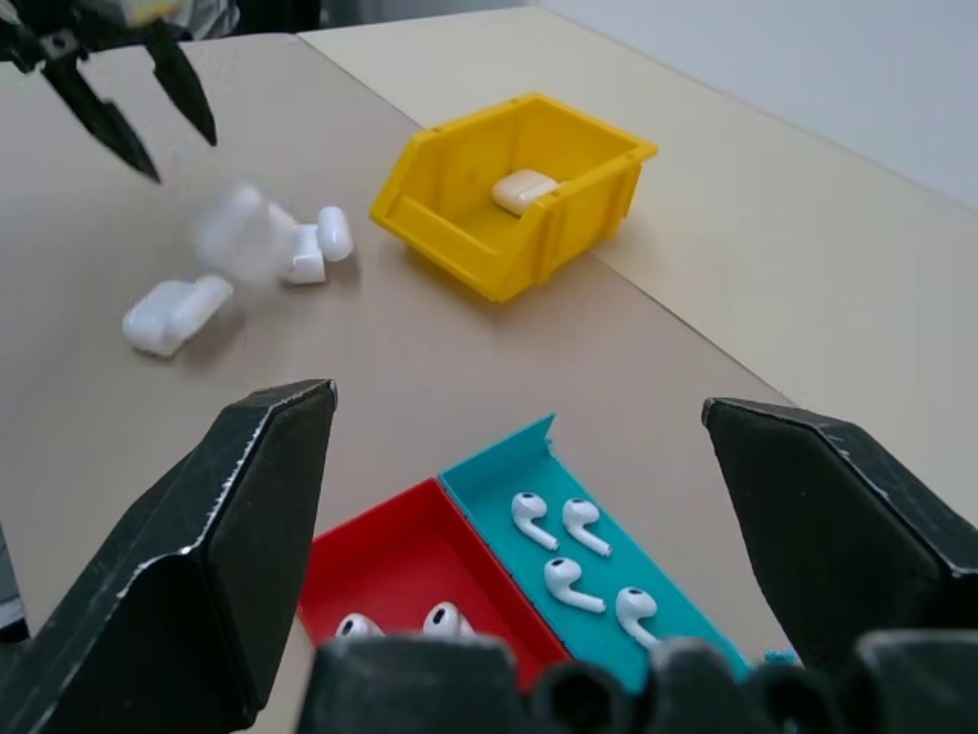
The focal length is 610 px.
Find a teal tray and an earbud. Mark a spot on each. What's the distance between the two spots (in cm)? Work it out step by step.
Teal tray: at (517, 465), depth ≈ 30.4 cm
Earbud: at (561, 572), depth ≈ 25.7 cm
Offset in the image plane ≈ 4.1 cm
Depth offset = 30.4 - 25.7 = 4.7 cm
Total distance = √(offset in the image plane² + depth offset²) = √(4.1² + 4.7²) = 6.2 cm
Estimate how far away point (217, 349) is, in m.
0.344
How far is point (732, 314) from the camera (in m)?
0.416
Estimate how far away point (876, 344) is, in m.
0.408
